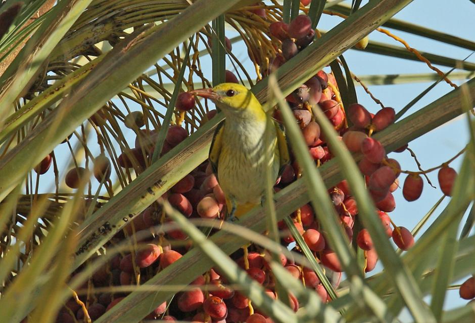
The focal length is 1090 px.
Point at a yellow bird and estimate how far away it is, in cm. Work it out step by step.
Position in the image: (243, 147)
Edges: (234, 83), (251, 207)
Span in the image = sqrt((251 - 234)^2 + (207 - 83)^2) = 125 px
Physical span ≈ 11.5 cm
Depth = focal length * physical span / span in the image = 1090 * 11.5 / 125 = 100.3 cm
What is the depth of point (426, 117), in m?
0.729
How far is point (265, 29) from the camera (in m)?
0.893
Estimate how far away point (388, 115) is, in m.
0.790
